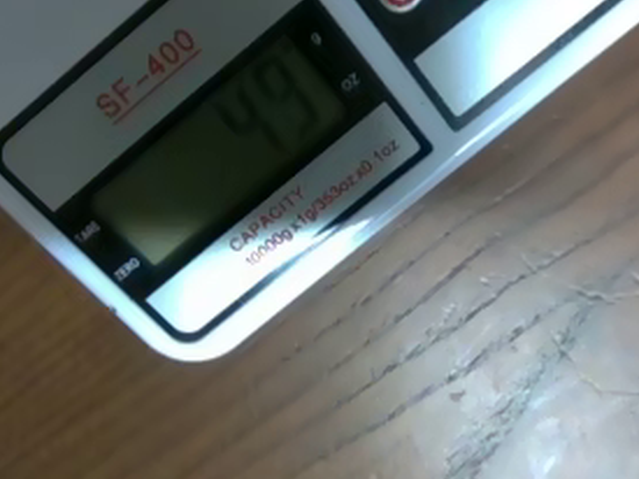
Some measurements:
[request] Any idea how wide the display at pixel (259, 126) is? Measure in centimeters. Reply in plain English.
[reply] Around 2.1 centimeters across.
[request] how long is the display at pixel (259, 126) actually, not in the image
Measure in centimeters. Reply in plain English.
[reply] That's around 5.0 centimeters.
[request] What distance is the display at pixel (259, 126) from the camera at? Measure in centimeters. Reply in plain English.
[reply] 14.9 centimeters, roughly.
[request] From where this photo was taken, how far away is the scale at pixel (203, 56)? Measure in centimeters. Reply in plain English.
[reply] The camera is 14.3 centimeters from the scale at pixel (203, 56).
